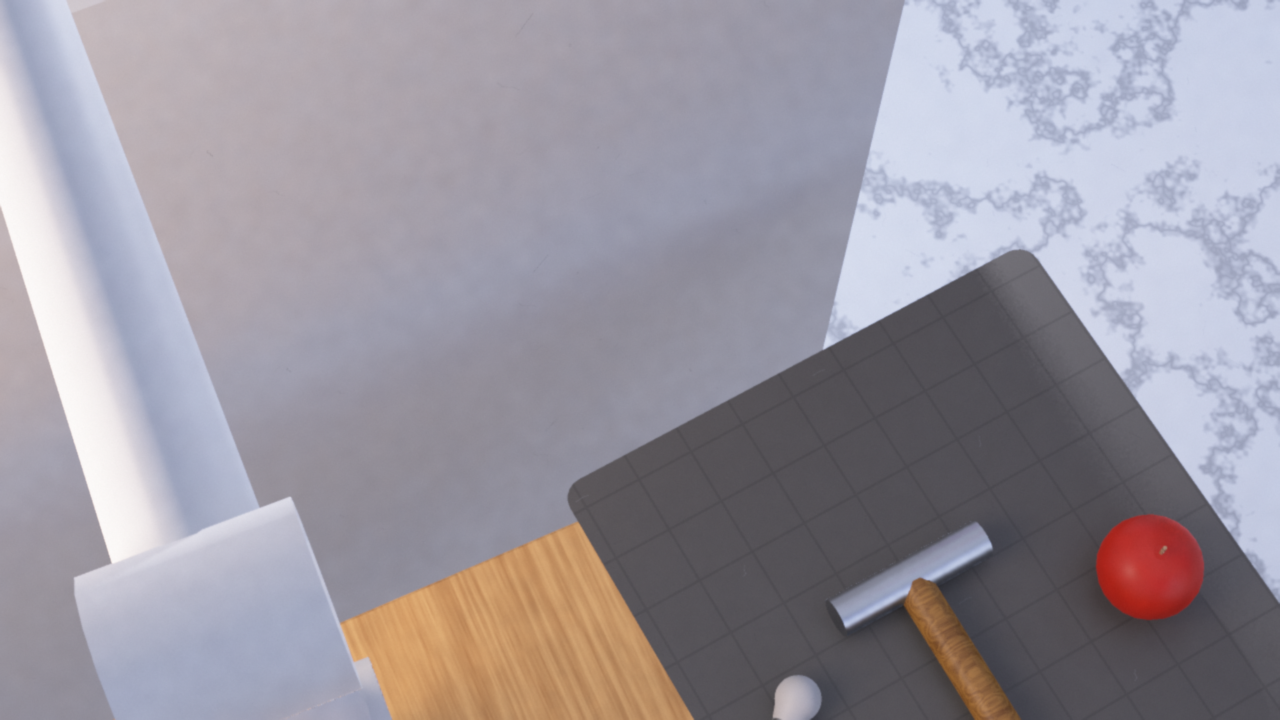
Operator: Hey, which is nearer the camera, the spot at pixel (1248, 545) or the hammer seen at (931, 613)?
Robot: hammer seen at (931, 613)
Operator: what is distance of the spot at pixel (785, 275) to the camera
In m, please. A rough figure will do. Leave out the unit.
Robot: 1.7
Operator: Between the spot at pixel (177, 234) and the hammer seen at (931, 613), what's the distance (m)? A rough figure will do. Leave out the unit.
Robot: 0.5
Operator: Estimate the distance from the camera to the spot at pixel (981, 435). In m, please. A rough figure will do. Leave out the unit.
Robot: 1.4
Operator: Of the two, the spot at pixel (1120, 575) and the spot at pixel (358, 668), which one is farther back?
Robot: spot at pixel (1120, 575)
